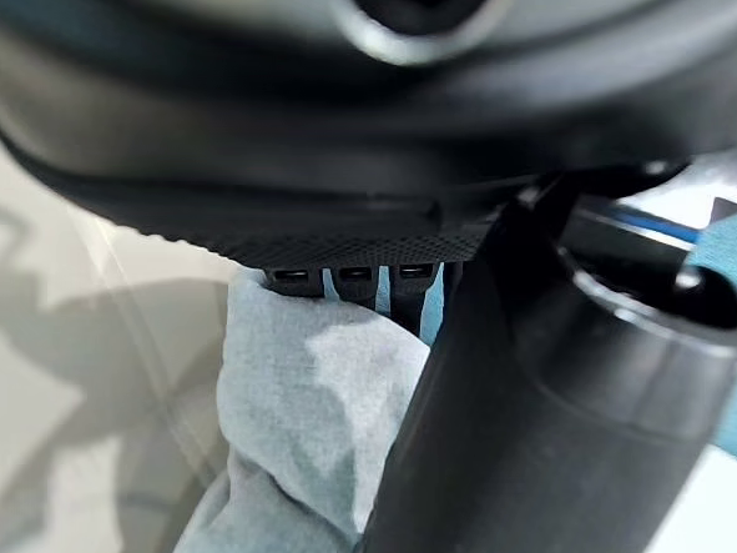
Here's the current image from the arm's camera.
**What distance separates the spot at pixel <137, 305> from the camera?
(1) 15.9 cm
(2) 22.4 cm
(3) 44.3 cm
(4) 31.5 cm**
2

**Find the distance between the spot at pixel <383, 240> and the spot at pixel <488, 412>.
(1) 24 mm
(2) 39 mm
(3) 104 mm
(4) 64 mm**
2

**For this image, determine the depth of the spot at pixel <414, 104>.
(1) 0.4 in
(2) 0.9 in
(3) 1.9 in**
3

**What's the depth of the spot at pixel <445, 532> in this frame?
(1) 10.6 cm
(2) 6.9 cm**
2

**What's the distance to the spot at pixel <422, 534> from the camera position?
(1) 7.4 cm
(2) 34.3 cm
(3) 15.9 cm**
1

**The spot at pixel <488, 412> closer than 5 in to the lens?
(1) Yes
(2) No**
1

